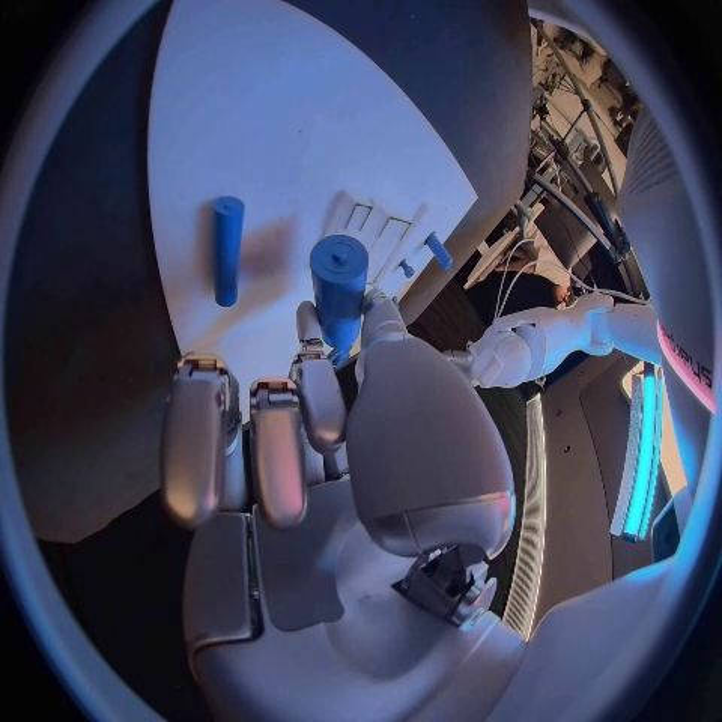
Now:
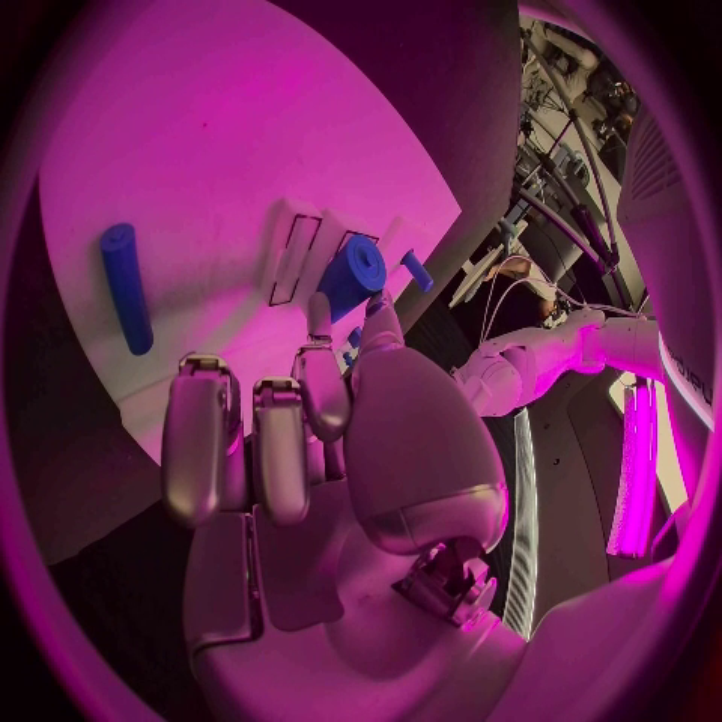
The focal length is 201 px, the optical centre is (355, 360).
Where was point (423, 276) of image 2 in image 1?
[443, 255]
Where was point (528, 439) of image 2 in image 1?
[540, 425]
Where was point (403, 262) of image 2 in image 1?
[426, 243]
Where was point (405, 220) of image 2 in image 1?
[429, 207]
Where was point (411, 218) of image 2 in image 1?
[434, 205]
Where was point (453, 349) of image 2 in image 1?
[468, 328]
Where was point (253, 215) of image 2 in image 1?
[322, 202]
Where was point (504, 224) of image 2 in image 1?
[520, 207]
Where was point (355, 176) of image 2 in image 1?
[395, 173]
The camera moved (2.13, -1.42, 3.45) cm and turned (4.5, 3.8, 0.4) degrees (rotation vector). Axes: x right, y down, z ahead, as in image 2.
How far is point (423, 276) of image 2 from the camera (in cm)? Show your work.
Same point in image 1: (443, 255)
Lens distortion: too large to triangulate
Estimated depth: about 21.4 cm
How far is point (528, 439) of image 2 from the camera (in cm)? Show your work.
Same point in image 1: (540, 425)
Lens distortion: too large to triangulate
Estimated depth: about 191.7 cm
